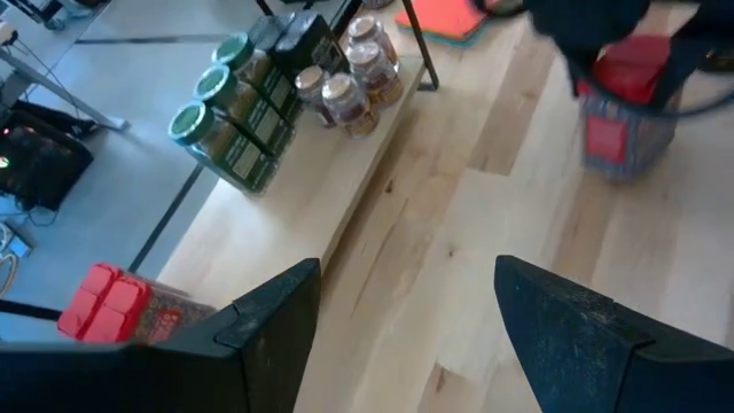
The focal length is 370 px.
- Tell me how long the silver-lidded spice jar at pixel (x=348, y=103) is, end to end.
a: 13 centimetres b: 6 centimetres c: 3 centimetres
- b
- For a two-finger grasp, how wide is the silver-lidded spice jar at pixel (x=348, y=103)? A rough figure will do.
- 4 centimetres
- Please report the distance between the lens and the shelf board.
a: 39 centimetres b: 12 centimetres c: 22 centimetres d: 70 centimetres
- a
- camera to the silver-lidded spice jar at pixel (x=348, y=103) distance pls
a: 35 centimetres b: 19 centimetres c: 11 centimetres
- a
